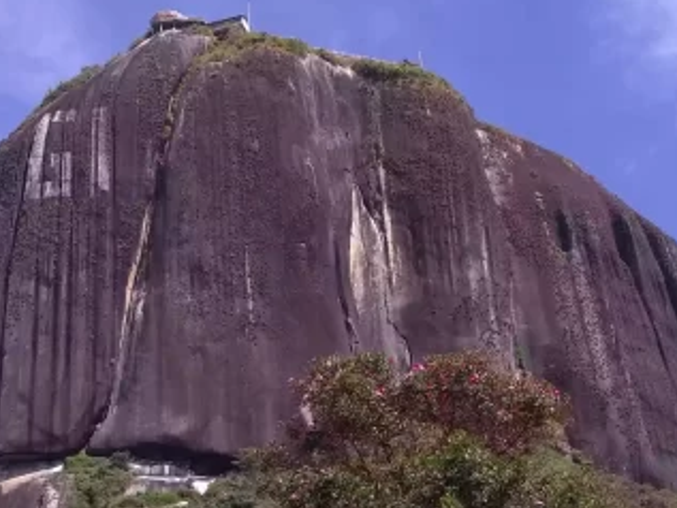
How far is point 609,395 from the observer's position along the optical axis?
5135 centimetres

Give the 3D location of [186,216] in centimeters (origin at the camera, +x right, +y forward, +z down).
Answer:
(-574, 4781, -138)

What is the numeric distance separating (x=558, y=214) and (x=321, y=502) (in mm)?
49776

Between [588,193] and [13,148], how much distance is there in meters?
26.3

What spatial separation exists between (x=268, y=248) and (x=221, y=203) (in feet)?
8.30

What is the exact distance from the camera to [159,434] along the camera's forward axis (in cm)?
4291

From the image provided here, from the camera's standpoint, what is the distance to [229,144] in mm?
49357

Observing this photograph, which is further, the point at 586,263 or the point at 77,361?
the point at 586,263

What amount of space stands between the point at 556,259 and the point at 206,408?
19001 mm

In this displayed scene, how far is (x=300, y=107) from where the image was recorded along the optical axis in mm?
51689

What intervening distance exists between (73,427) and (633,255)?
28362 millimetres

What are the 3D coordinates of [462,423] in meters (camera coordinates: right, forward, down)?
(1.05, 10.46, 1.44)

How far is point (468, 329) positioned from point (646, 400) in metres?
9.63

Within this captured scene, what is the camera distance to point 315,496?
831 centimetres

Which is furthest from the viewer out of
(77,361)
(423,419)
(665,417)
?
(665,417)

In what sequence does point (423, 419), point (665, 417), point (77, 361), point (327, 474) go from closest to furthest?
1. point (327, 474)
2. point (423, 419)
3. point (77, 361)
4. point (665, 417)

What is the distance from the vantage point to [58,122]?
5066cm

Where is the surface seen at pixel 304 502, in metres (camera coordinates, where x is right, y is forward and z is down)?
(-0.24, 8.47, 1.71)

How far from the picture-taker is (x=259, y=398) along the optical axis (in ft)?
144

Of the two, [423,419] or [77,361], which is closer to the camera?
[423,419]

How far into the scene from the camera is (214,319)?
4564 cm

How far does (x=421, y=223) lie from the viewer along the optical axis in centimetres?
5183
